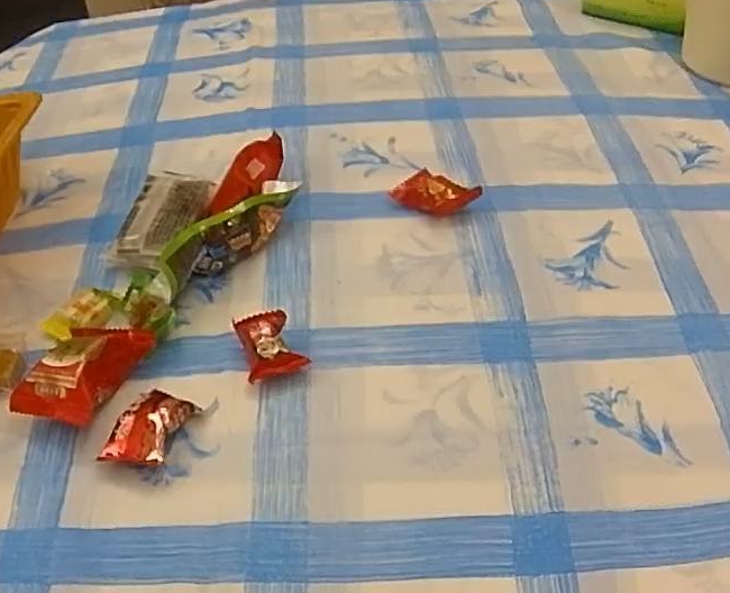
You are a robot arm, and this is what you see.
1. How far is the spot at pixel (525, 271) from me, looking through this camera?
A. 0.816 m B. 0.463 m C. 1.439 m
B
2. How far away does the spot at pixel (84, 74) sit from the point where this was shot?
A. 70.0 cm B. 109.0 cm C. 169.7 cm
A
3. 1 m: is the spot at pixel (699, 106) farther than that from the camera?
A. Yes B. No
B
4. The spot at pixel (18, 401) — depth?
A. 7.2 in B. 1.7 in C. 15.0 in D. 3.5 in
C
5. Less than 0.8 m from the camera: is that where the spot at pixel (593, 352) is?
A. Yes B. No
A
